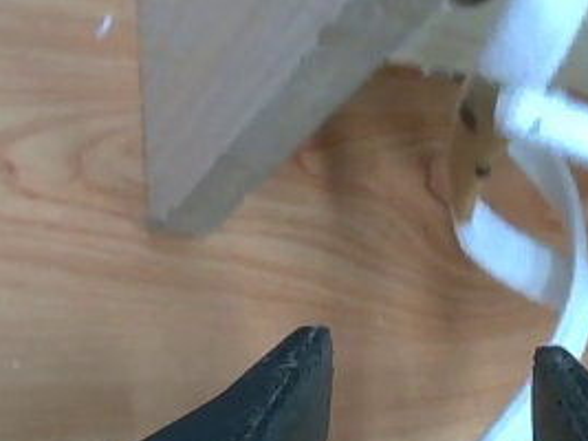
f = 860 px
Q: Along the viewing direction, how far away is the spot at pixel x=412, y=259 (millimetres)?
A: 237mm
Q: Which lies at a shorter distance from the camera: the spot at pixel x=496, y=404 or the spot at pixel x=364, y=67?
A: the spot at pixel x=364, y=67
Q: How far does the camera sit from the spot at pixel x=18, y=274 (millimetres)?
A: 196mm
